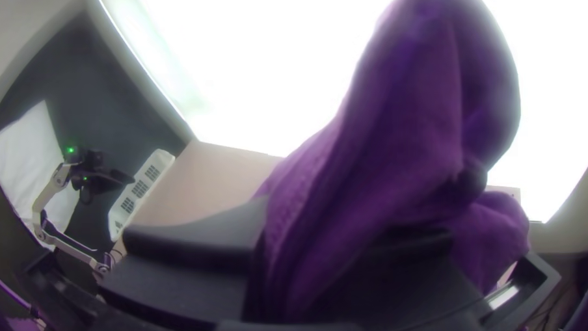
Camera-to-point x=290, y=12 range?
about 388 millimetres
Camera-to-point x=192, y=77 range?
about 793 millimetres
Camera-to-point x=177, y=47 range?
about 676 millimetres
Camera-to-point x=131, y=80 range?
about 1367 millimetres
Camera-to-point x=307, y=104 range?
about 596 millimetres
